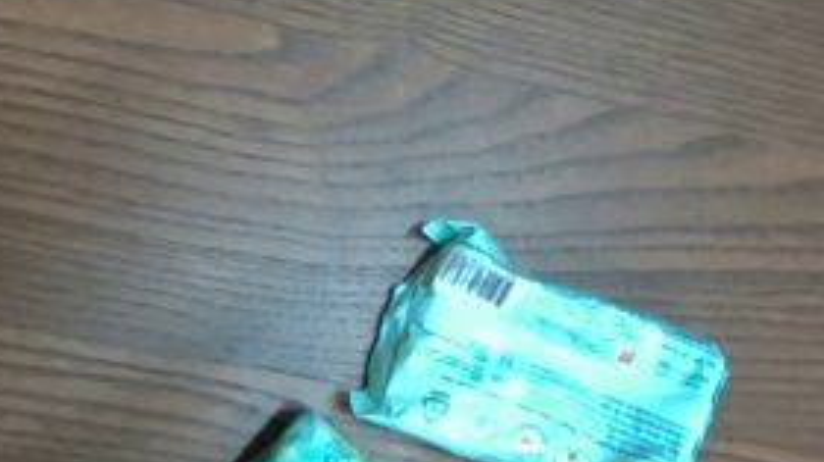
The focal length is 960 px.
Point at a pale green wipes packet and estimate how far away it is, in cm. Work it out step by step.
Location: (528, 375)
Opposite edges: (389, 309), (700, 434)
Apparent span = √((700 − 389)² + (434 − 309)²) = 335 px
Real span ≈ 11.7 cm
Depth = focal length × real span / apparent span = 960 × 11.7 / 335 = 33.5 cm
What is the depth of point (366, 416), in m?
0.33
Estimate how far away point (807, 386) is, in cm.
37.5
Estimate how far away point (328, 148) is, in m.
0.34
